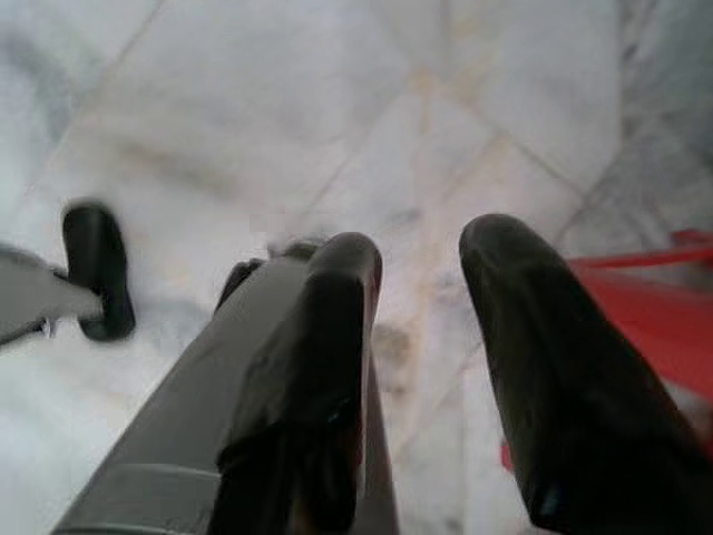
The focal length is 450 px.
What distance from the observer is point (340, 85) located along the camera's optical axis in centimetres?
61.1

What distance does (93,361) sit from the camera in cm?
63.3

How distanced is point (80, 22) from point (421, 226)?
1.712 feet

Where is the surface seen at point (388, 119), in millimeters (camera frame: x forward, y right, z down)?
(622, 41, -199)

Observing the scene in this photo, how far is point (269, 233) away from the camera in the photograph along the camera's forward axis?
2.050ft

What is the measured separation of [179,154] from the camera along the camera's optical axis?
60.4 centimetres

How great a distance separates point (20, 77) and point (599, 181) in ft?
2.638

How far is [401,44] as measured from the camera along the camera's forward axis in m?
0.612

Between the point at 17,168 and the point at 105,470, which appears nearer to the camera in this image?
the point at 105,470

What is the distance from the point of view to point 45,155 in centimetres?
59.8

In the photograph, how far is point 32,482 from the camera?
2.134 ft

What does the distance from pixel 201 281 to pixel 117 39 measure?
333 mm

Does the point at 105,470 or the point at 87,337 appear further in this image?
the point at 87,337

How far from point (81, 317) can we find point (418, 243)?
1.490 ft

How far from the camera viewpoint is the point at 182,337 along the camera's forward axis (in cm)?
63.2

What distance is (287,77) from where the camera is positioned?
1.982ft

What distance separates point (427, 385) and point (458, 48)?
0.479 metres

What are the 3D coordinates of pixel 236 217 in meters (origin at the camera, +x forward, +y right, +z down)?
(0.619, -0.166, -0.064)

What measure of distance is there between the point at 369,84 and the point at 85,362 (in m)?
0.553

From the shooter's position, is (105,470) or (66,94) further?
(66,94)

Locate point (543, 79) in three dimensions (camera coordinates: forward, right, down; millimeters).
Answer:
(635, 259, -261)
